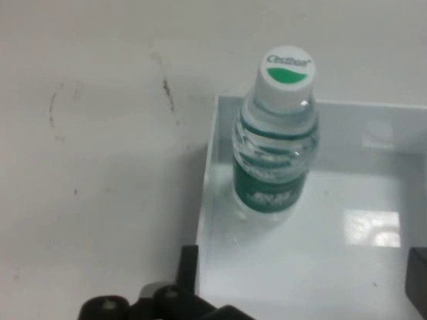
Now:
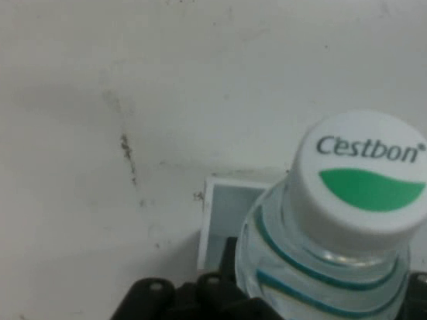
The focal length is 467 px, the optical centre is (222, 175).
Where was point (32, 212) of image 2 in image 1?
[108, 129]
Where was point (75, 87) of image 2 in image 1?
[132, 49]
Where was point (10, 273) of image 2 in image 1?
[97, 164]
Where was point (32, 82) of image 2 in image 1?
[103, 47]
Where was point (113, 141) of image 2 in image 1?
[158, 84]
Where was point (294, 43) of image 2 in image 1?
[282, 14]
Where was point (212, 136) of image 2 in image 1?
[223, 80]
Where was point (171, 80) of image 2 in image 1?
[196, 43]
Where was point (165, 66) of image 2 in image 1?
[191, 33]
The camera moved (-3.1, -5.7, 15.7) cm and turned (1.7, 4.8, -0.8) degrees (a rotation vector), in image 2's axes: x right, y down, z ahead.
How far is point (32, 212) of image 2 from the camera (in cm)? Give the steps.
In image 1: (108, 129)
Lens distortion: small
Corrected for the turn = (108, 129) rotated by (-1.7, -4.8, 0.8) degrees = (67, 140)
Parallax in y = 140 - 212 = -72 px
Pixels from centre = 140 - 175 = -35 px
Depth = (focal length * move down - pixels from centre * move ahead) / parallax = (467 * (-5.7) - (-35) * 15.7) / (-72) = (-2661.9 - (-549.5)) / (-72) = -2112.4 / (-72) = 29.3 cm
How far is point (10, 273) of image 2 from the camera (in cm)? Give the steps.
In image 1: (97, 164)
Lens distortion: small
Corrected for the turn = (97, 164) rotated by (-1.7, -4.8, 0.8) degrees = (54, 176)
Parallax in y = 176 - 273 = -97 px
Pixels from centre = 176 - 175 = 1 px
Depth = (focal length * move down - pixels from centre * move ahead) / parallax = (467 * (-5.7) - 1 * 15.7) / (-97) = (-2661.9 - 15.7) / (-97) = -2677.6 / (-97) = 27.6 cm
